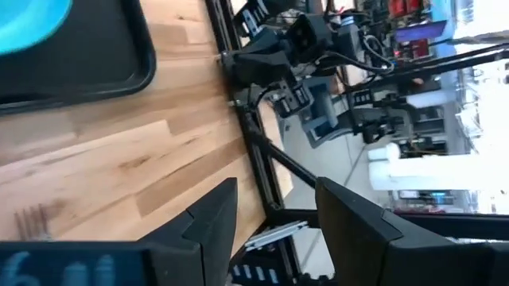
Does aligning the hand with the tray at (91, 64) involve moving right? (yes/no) No
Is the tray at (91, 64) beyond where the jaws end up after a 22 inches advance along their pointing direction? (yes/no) No
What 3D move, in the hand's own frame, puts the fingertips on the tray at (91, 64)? Left by 9.4 inches, up by 1.6 inches, forward by 10.7 inches
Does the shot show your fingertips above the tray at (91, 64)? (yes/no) No
